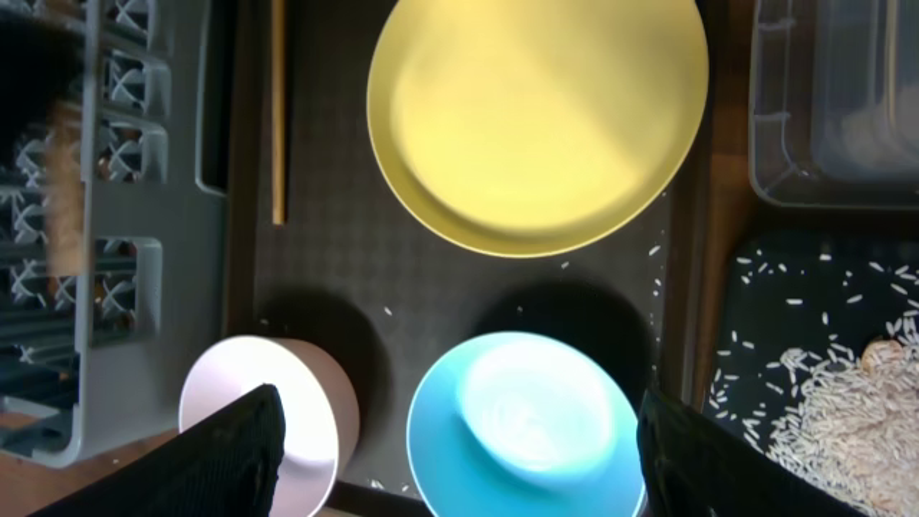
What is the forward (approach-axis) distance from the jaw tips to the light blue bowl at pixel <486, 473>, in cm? 12.6 centimeters more.
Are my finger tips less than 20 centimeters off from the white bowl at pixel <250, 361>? no
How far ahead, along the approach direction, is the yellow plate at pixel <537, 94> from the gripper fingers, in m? 0.212 meters more.
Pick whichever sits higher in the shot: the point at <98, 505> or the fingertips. The fingertips are higher in the shot.
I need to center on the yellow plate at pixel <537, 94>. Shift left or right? Looks like right.
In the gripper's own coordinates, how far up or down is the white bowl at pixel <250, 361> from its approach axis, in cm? The gripper's vertical error to the white bowl at pixel <250, 361>, expressed in its own frame, is 11.8 centimeters down.
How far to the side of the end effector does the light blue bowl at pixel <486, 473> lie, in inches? Looks like 0.7 inches to the right.
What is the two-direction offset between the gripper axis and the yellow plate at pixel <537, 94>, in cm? It's 4.6 centimeters to the right and 4.5 centimeters up in the gripper's frame.
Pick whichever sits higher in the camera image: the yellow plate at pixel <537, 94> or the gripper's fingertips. In the camera image, the yellow plate at pixel <537, 94> appears higher than the gripper's fingertips.
